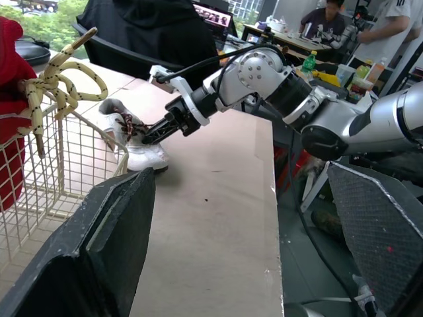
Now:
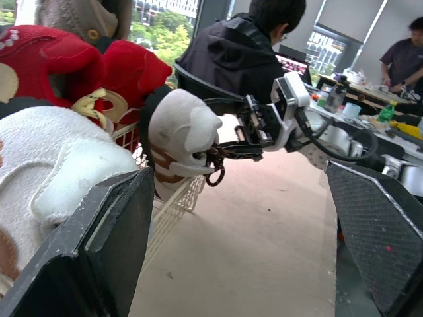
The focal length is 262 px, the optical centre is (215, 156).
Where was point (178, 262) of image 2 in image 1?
hidden
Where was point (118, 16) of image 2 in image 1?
out of view
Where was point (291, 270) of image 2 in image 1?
[236, 270]
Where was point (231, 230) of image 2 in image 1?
[166, 238]
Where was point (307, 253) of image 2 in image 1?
[250, 244]
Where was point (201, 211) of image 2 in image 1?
hidden
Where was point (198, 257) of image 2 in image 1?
hidden
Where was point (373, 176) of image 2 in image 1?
on the gripper
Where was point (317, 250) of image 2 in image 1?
[260, 237]
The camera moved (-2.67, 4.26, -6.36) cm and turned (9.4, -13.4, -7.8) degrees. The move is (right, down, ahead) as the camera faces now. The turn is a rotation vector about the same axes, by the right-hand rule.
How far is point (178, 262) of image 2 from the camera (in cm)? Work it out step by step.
In image 1: hidden, so can't triangulate
Estimated depth ≈ 29.3 cm
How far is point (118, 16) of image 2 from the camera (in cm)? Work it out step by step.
In image 1: out of view, so can't triangulate
Estimated depth ≈ 26.4 cm
